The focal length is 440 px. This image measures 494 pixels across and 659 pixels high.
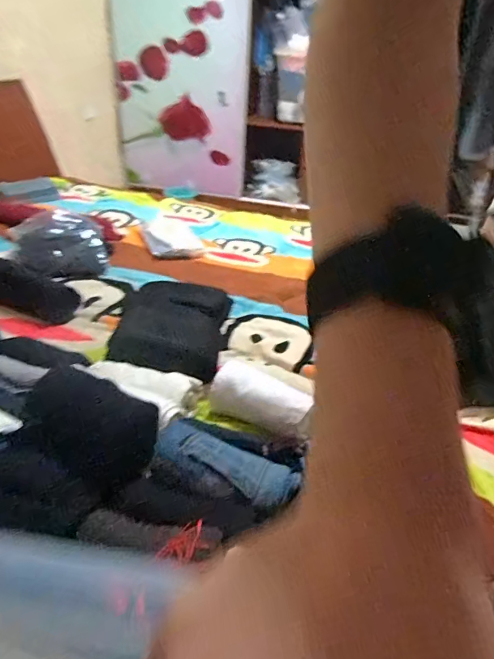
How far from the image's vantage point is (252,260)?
5.284 ft

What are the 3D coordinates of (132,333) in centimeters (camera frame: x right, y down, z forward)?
(-29.8, 1.1, 115.2)

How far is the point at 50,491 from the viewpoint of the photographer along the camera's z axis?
2.181ft

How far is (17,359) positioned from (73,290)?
1.269 feet

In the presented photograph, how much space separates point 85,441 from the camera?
0.711 meters

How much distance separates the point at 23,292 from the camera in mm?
1270

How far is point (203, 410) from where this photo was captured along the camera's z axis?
98.3 cm

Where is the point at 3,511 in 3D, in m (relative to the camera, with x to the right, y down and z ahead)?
(-0.350, 0.261, 0.637)

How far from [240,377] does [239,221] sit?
109.8 cm

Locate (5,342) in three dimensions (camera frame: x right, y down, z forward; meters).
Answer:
(-0.556, 0.029, 1.024)

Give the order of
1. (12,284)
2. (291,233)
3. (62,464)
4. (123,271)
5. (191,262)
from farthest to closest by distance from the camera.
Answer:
(291,233)
(191,262)
(123,271)
(12,284)
(62,464)

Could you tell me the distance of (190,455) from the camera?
716mm

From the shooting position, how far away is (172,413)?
79.4cm

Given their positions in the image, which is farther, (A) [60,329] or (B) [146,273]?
(B) [146,273]

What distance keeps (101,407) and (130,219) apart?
4.024ft

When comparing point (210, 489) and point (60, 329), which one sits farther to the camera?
point (60, 329)

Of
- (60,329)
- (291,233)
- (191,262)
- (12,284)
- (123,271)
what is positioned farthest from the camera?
(291,233)

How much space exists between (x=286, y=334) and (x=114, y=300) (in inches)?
19.75

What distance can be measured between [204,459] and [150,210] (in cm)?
140.6

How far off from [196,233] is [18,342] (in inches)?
33.89

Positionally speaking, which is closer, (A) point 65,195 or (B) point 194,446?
(B) point 194,446

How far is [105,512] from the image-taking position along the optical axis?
2.013 ft

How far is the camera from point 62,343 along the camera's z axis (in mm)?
1085
